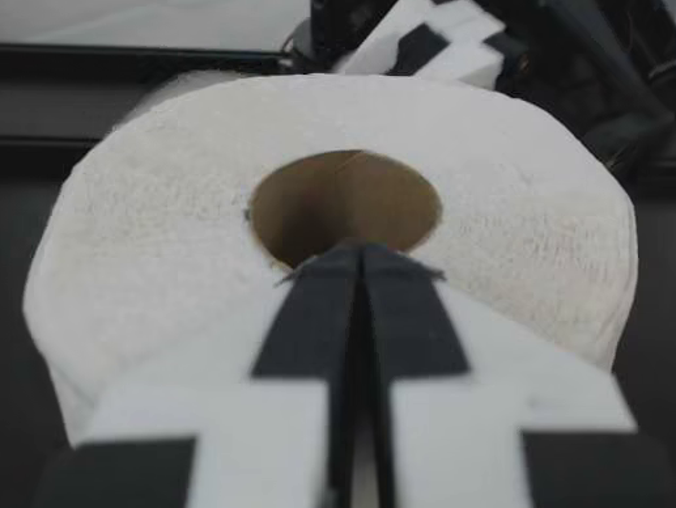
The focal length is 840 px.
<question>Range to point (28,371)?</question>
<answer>48.3 cm</answer>
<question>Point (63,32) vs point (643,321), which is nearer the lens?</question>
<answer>point (643,321)</answer>
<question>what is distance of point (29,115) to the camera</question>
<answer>69.4 cm</answer>
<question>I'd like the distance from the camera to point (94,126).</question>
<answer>68.1 cm</answer>
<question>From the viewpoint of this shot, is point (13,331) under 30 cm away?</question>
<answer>no</answer>
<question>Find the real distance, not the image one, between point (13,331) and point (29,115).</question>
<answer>25.4 cm</answer>
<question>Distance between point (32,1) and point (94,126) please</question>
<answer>18.5 cm</answer>
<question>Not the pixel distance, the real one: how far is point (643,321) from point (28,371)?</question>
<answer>36.7 cm</answer>
